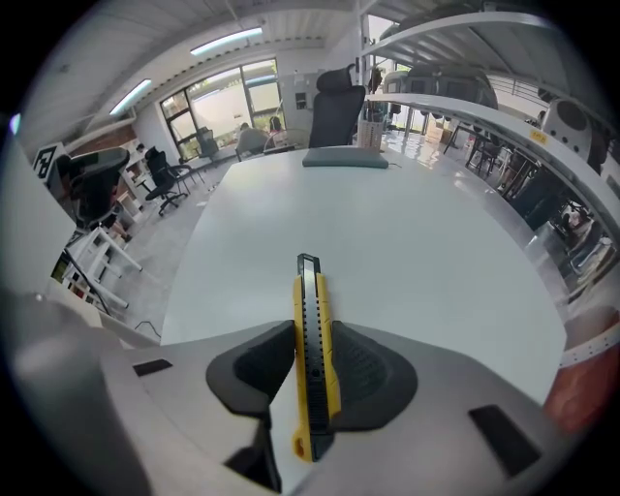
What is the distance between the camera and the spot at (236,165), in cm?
Depth: 46.1 cm.
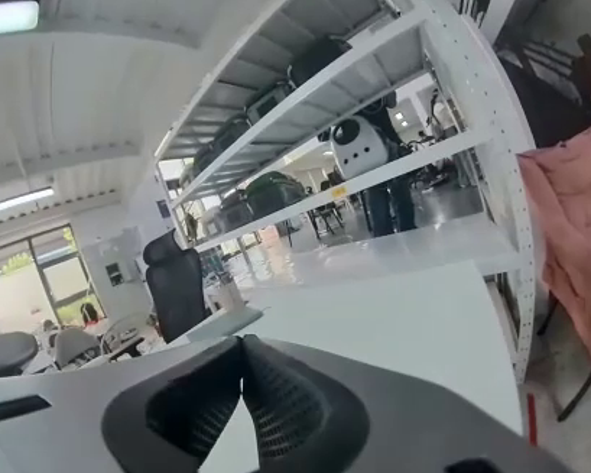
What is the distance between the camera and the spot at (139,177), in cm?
Depth: 356.4 cm.
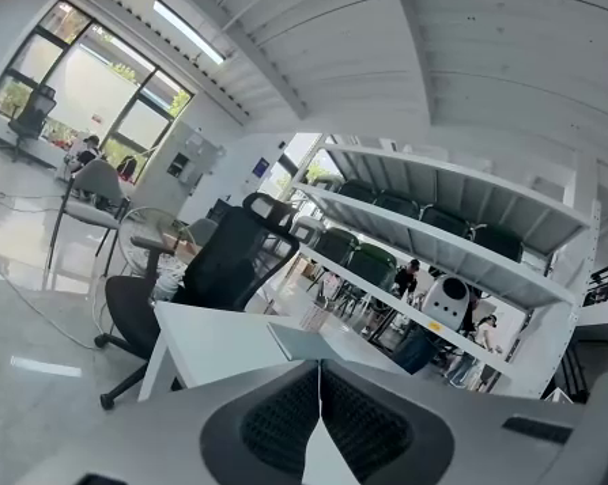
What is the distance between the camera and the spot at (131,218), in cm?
Depth: 344.0 cm.
